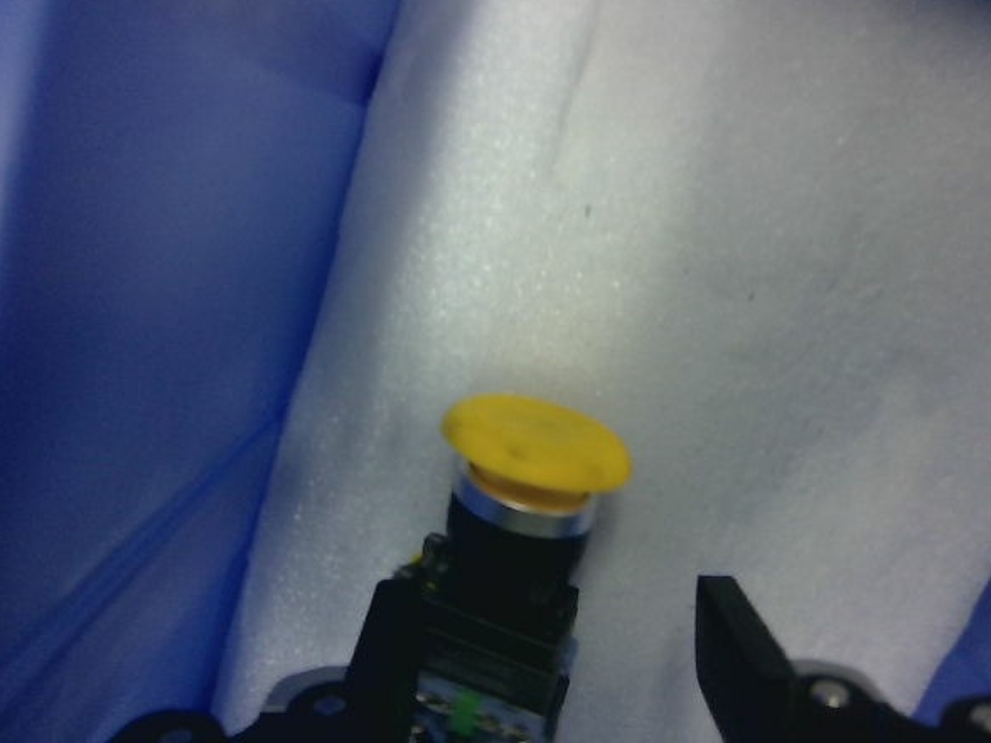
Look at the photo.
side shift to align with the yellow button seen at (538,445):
0.3 cm to the left
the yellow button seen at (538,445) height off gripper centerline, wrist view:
3.7 cm up
